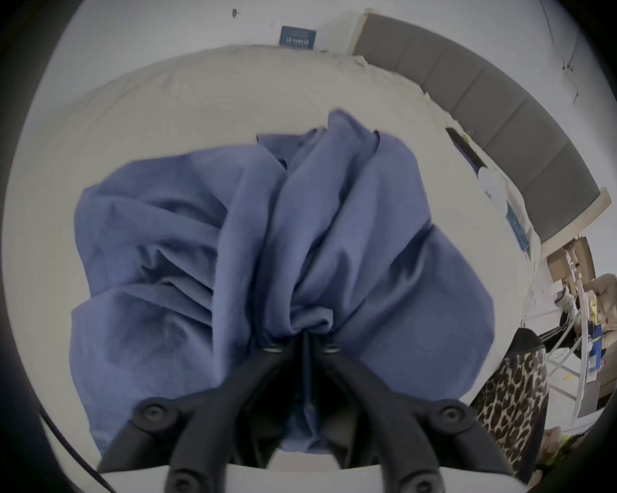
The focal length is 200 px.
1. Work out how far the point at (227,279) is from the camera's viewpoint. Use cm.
Close to 9 centimeters.
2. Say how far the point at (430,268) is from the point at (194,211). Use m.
Straight line: 0.21 meters.
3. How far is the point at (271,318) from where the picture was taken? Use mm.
About 95 millimeters from the camera.
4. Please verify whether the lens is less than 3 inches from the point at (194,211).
no
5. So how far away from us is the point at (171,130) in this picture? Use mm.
Somewhere near 178 millimeters.
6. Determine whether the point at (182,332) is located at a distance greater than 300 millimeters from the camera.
no
